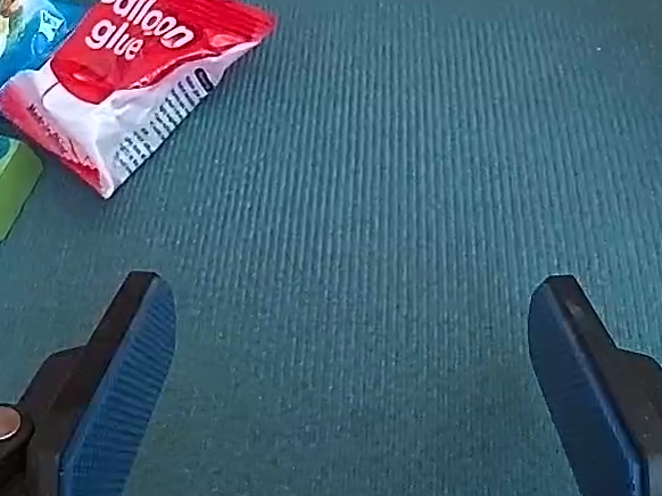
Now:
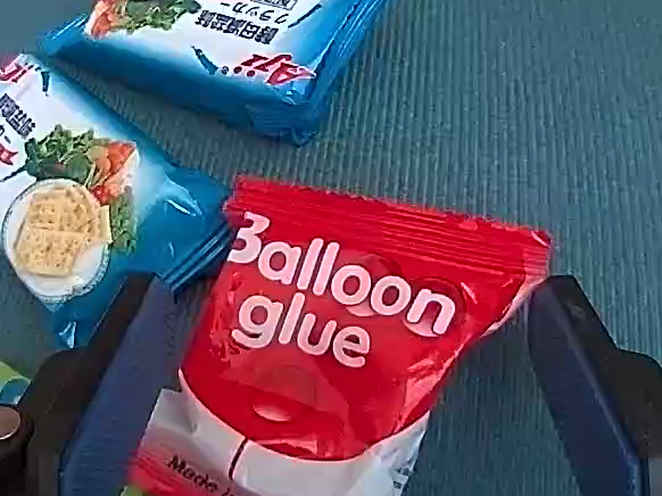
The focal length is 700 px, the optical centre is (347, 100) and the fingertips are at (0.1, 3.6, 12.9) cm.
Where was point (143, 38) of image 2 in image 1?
out of view
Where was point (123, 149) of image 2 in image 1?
out of view
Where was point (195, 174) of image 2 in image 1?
out of view
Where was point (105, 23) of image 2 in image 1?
out of view
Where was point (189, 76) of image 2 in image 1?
out of view
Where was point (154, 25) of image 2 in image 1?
out of view
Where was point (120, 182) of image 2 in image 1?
[15, 3]
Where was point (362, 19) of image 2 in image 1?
out of view
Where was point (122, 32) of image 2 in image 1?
out of view
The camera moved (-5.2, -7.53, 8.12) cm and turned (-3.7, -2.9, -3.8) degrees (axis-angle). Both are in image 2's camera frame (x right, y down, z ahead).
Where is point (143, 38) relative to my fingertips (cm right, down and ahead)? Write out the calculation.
Match in image 1: out of view, so can't triangulate
Estimated depth ≈ 17.7 cm
Right of the camera = (x − centre x) × depth ÷ focal length = (143 − 347) × 17.7 ÷ 700 = -5.2 cm
Down from the camera = (y − centre y) × depth ÷ focal length = (38 − 100) × 17.7 ÷ 700 = -1.6 cm
Offset = (right, down, depth) − fingertips = (-5.2, -1.6, 17.7) − (0.1, 3.6, 12.9) = (-5.3, -5.2, 4.8) cm
If I closed now, would that point be between the fingertips? no
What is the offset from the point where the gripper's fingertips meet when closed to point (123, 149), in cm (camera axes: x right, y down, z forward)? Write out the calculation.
Match in image 1: out of view, so can't triangulate
Estimated depth ≈ 15.2 cm
Right of the camera ≈ -5.1 cm
Down from the camera ≈ 1.1 cm
Offset = (right, down, depth) − fingertips = (-5.1, 1.1, 15.2) − (0.1, 3.6, 12.9) = (-5.2, -2.5, 2.3) cm
If I closed now, would that point be between the fingertips? no
